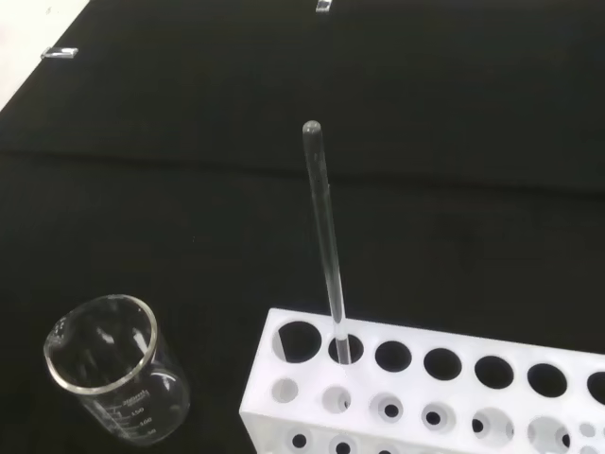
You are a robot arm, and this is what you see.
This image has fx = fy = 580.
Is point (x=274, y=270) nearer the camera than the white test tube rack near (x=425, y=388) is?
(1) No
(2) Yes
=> 1
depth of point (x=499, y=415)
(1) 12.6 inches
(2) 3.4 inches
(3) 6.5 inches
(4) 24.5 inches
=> 1
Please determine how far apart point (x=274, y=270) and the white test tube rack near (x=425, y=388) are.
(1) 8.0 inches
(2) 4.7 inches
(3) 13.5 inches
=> 1
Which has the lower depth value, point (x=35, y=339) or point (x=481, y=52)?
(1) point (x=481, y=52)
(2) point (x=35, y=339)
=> 2
